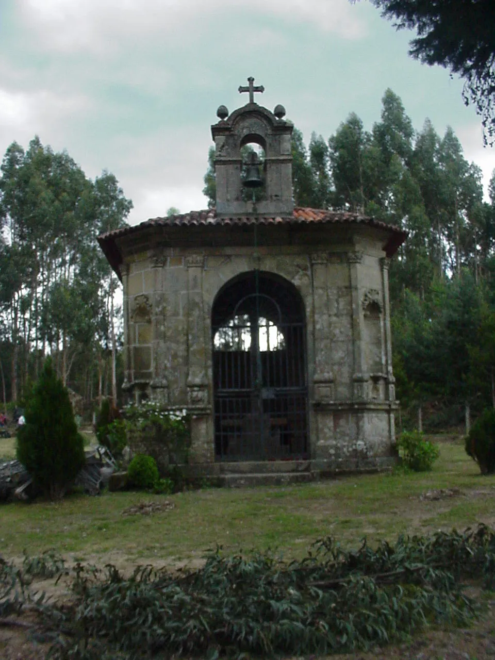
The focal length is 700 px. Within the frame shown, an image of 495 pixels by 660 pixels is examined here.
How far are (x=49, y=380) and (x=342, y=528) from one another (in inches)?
217

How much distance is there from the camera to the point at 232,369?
13.7 metres

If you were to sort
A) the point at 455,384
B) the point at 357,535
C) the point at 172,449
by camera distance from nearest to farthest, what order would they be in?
the point at 357,535, the point at 172,449, the point at 455,384

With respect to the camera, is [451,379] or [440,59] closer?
[440,59]

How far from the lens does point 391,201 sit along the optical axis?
33719 millimetres

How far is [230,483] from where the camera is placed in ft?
40.7

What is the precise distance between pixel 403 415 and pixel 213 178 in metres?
14.2

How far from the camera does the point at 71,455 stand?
35.6 ft

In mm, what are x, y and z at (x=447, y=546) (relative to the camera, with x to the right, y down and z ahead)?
(1603, 1735, 5617)

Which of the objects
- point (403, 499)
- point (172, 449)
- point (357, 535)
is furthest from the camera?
point (172, 449)

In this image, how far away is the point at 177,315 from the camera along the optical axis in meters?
13.2

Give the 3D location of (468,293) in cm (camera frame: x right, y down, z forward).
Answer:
(848, -141, 2694)

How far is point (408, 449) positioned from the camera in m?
13.2

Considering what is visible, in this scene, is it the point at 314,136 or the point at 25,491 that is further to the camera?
the point at 314,136

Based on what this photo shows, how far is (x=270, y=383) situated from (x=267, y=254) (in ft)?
9.63

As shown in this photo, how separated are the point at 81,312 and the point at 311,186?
12.7 m

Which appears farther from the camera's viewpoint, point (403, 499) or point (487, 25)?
point (403, 499)

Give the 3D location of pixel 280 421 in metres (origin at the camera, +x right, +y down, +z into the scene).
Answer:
(0.65, 1.81, 13.98)

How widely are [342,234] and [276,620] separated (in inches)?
394

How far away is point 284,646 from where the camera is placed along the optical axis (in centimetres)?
414

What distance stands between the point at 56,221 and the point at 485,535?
3282cm

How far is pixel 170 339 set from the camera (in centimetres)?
1316

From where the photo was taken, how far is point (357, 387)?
43.0 ft
